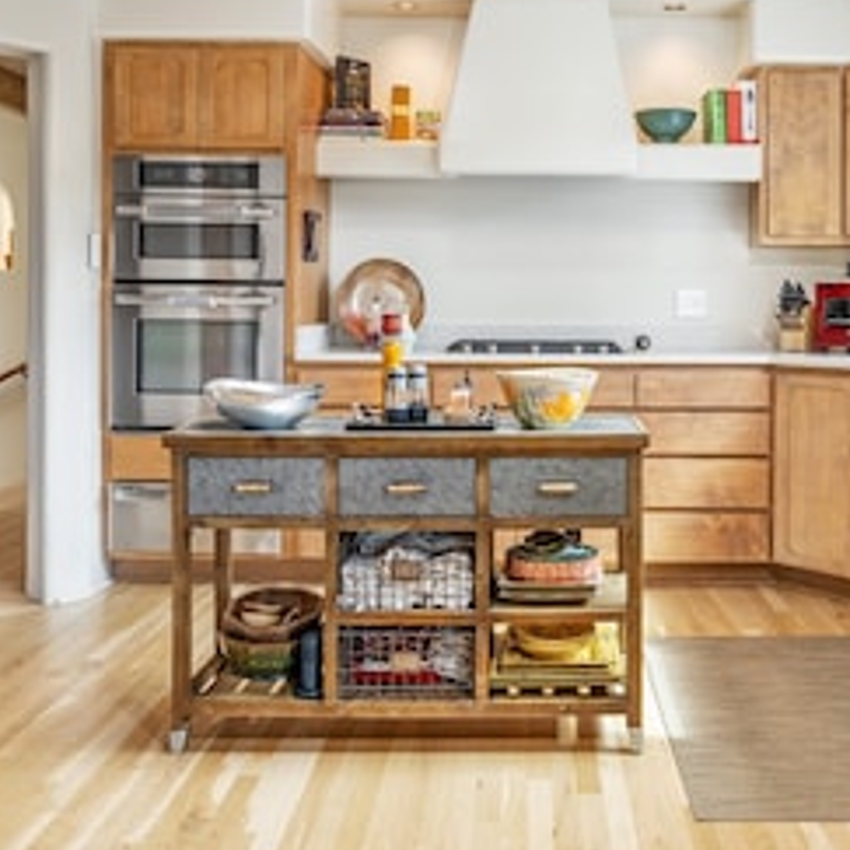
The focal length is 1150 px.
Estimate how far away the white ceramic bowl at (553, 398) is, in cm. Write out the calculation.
Edges: (499, 382), (596, 379)
Physical span ≈ 24.5 cm
Span in pixels = √((596 - 499)² + (382 - 379)²) = 97 px
Depth = focal length × physical span / span in pixels = 1150 × 24.5 / 97 = 290.5 cm
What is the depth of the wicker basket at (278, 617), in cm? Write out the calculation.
Edges: (220, 619), (322, 608)
Physical span ≈ 26.6 cm
Span in pixels = √((322 - 220)² + (619 - 608)²) = 103 px
Depth = focal length × physical span / span in pixels = 1150 × 26.6 / 103 = 297.0 cm
